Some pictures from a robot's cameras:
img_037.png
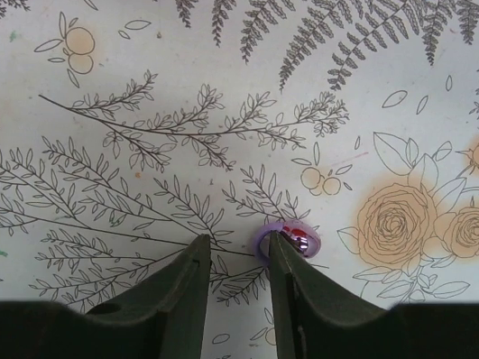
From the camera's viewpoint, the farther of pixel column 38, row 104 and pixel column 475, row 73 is pixel column 475, row 73.
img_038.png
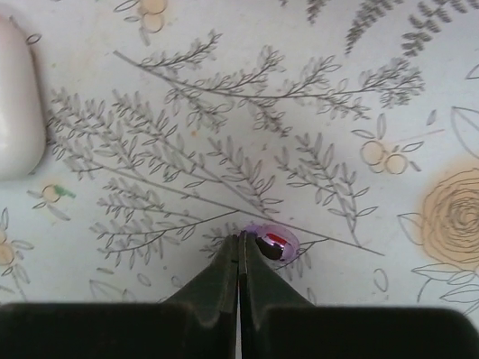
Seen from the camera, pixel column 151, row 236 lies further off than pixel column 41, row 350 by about 0.127 m.
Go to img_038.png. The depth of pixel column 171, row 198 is 0.154 m.
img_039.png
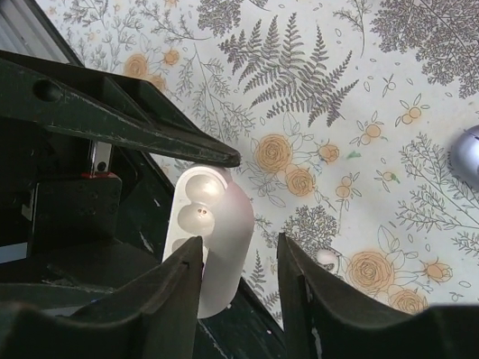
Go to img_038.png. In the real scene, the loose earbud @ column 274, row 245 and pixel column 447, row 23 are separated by 0.107 m, point to point.
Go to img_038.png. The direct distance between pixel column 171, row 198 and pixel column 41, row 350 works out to 0.124 m.
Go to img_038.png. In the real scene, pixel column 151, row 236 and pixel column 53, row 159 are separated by 0.055 m, point to point.
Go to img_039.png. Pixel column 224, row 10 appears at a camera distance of 0.395 m.
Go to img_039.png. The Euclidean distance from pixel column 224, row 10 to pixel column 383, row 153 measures 0.231 m.
